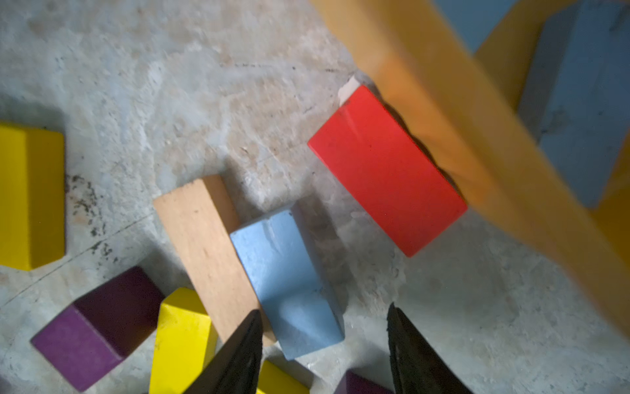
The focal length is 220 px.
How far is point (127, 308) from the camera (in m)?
0.097
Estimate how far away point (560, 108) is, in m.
0.074
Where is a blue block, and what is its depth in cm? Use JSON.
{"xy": [274, 245], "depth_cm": 9.1}
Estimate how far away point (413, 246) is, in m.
0.088
